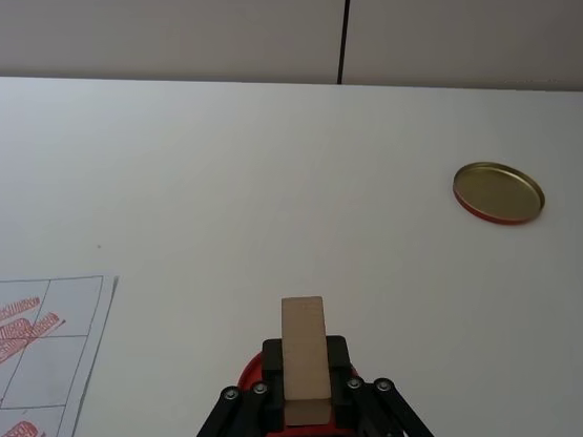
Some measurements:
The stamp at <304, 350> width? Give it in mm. 18 millimeters
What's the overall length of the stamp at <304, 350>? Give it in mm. 50 millimeters
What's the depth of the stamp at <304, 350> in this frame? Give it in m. 0.164 meters
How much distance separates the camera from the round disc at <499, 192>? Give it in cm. 32.2 centimeters
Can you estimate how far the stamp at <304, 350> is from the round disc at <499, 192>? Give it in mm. 238 millimeters
